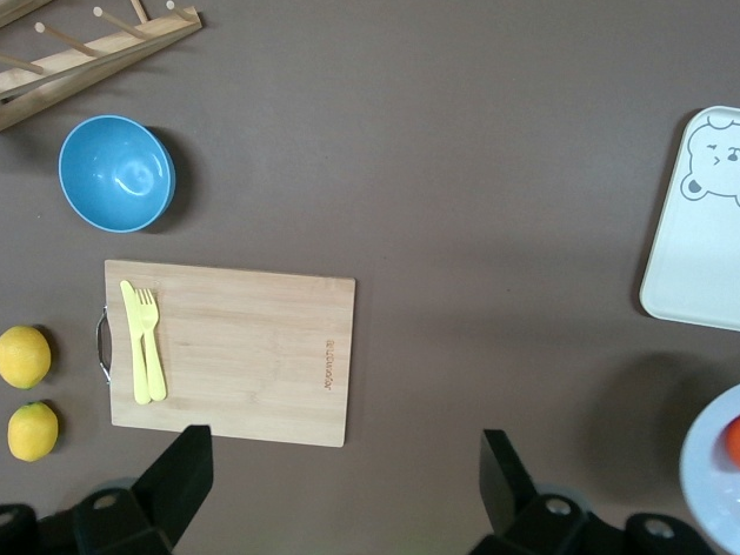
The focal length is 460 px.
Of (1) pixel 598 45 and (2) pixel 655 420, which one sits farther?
(2) pixel 655 420

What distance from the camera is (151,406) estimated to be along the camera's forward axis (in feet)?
2.089

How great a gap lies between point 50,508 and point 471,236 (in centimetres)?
73.5

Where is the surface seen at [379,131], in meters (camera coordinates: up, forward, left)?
(0.181, 0.566, -0.012)

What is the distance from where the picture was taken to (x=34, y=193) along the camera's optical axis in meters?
0.599

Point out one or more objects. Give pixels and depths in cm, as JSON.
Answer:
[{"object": "blue bowl", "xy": [115, 174], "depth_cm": 57.6}, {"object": "bamboo cutting board", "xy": [228, 350], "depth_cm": 61.5}]

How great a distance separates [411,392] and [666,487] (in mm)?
391

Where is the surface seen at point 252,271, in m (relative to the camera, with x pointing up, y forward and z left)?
(0.008, 0.597, 0.153)

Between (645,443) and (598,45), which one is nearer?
(598,45)

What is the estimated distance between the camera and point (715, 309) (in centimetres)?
58.1

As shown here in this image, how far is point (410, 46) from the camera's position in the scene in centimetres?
54.7

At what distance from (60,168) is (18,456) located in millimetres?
401

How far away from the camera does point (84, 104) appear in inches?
22.68

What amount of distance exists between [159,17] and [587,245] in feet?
1.974

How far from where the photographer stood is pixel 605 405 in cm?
61.7

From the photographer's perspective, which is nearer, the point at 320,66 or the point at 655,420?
the point at 320,66

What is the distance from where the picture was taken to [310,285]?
0.593 metres

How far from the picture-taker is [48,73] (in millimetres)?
516
